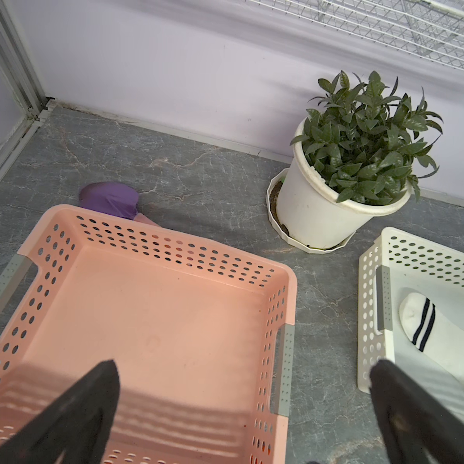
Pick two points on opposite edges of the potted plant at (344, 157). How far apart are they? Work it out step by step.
True size ~ 16.7 cm
Edges: (295, 136), (419, 191)
Size in the image = sqrt((419 - 295)**2 + (191 - 136)**2) = 136 px
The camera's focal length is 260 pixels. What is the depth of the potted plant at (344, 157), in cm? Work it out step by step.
Depth = focal length * true size / size in the image = 260 * 16.7 / 136 = 31.9 cm
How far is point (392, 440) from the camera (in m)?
0.084
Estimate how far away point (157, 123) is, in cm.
51.6
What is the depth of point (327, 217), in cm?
35.1
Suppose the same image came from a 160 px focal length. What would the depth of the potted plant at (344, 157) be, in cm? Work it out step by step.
Depth = focal length * true size / size in the image = 160 * 16.7 / 136 = 19.6 cm
